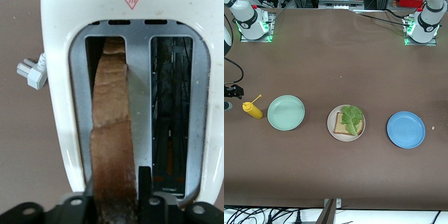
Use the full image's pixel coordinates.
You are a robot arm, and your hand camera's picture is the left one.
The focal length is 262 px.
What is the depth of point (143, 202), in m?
0.117
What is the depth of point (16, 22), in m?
0.332
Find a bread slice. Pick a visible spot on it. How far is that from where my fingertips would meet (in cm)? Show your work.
Where the fingertips would meet: pixel (122, 181), depth ~ 16.4 cm
Bread slice: pixel (113, 140), depth ~ 11.7 cm
Forward = object depth - fingertip depth = 11.7 - 16.4 = -4.7 cm
Right of the fingertips ~ -0.1 cm
Down from the fingertips ~ -3.6 cm
Straight-line distance = sqrt(forward**2 + right**2 + down**2) = sqrt((-4.7)**2 + (-0.1)**2 + (-3.6)**2) = 5.9 cm
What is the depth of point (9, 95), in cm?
37.7
